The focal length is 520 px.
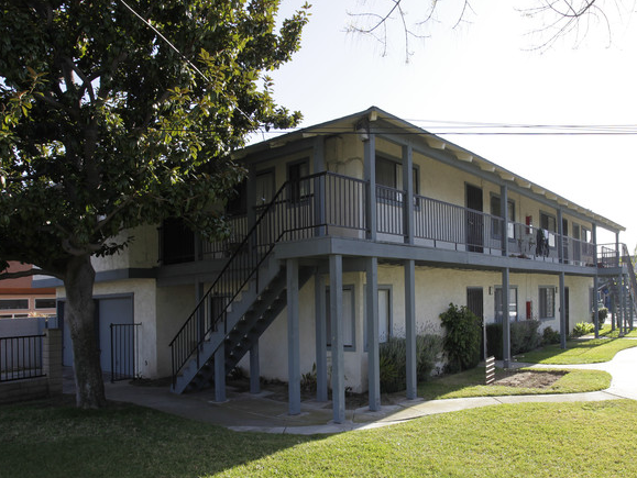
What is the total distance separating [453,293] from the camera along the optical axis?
48.0ft

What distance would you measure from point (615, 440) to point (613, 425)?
32.1 inches

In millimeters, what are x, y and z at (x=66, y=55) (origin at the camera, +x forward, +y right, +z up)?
(8611, -4131, 3016)

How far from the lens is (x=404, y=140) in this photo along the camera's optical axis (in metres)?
10.5

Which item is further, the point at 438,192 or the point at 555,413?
the point at 438,192

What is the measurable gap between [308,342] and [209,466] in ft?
18.6

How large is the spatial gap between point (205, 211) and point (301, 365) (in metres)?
4.74

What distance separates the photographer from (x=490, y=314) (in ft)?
54.0

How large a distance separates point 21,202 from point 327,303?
21.4ft

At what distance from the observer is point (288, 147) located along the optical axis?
35.9 feet

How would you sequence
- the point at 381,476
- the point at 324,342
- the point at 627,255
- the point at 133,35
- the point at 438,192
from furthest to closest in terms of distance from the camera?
the point at 627,255
the point at 438,192
the point at 324,342
the point at 133,35
the point at 381,476

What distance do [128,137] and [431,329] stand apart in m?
9.02

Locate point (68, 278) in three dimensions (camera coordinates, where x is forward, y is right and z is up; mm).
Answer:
(9706, -4615, -732)

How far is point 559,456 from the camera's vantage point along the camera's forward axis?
6.44 meters

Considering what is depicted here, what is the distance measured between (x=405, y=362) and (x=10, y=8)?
9.56 metres

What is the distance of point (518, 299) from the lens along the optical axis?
18.8m

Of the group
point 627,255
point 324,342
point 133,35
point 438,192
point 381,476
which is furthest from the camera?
point 627,255

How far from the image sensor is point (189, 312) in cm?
1464

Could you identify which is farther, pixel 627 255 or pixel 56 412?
pixel 627 255

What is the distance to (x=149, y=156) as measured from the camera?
7721mm

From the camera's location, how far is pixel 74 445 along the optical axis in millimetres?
7383

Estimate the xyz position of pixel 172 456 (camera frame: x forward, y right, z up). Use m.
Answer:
(6.79, -1.90, -2.83)
